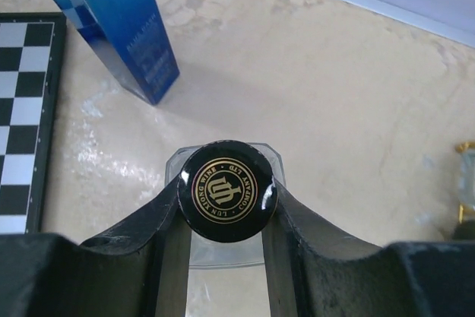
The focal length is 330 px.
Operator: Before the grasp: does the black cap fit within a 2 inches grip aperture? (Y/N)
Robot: Y.
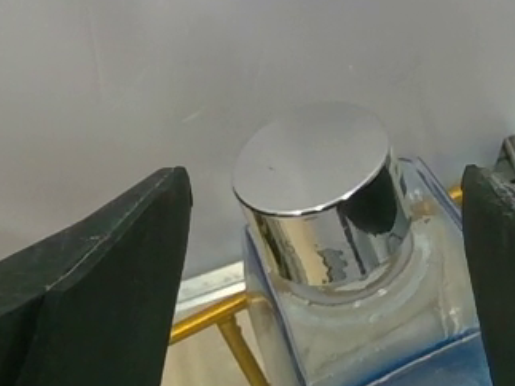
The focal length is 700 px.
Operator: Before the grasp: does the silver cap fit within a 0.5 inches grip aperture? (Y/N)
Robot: N.
